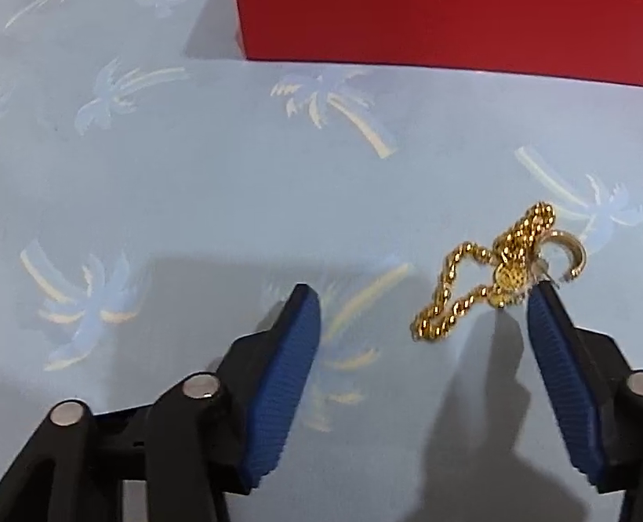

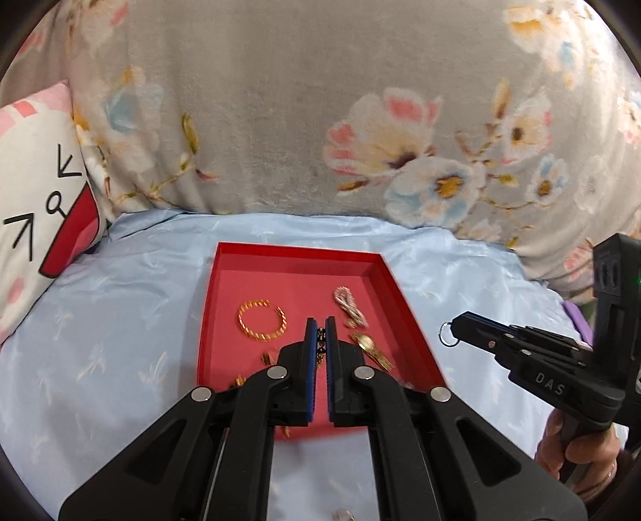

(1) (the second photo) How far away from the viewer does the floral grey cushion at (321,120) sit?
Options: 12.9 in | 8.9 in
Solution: 12.9 in
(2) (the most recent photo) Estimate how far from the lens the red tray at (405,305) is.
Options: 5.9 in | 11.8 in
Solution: 11.8 in
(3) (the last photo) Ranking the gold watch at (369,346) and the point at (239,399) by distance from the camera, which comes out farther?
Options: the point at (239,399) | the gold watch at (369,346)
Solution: the gold watch at (369,346)
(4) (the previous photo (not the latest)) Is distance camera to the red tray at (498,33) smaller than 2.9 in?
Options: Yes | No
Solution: No
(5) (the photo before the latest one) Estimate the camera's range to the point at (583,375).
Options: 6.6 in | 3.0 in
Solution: 3.0 in
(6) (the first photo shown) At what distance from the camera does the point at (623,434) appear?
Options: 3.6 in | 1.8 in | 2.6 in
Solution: 2.6 in
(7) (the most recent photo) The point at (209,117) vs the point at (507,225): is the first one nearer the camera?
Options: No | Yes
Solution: Yes
